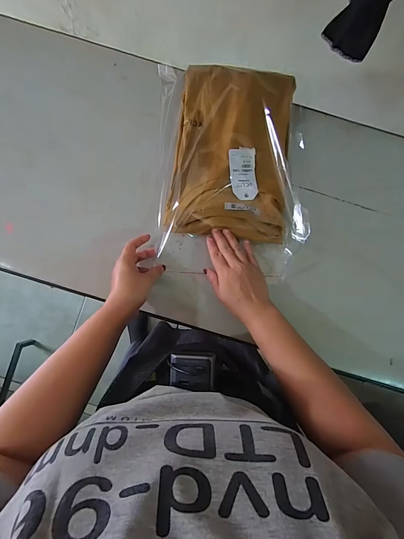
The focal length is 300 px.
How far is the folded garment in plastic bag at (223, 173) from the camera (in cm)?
52.3
